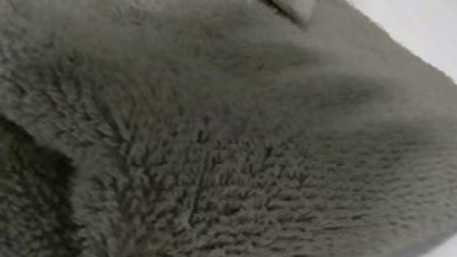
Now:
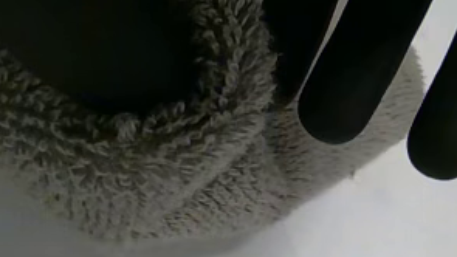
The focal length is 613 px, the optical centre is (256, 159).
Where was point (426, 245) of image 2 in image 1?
out of view
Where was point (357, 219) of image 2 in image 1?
out of view
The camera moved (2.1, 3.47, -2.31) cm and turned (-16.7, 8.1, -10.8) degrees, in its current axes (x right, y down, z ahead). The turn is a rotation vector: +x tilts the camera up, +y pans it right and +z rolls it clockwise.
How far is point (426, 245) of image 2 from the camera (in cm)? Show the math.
Match in image 1: out of view, so can't triangulate
Estimated depth ~ 27.3 cm
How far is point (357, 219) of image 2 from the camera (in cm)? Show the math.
Match in image 1: out of view, so can't triangulate
Estimated depth ~ 24.1 cm
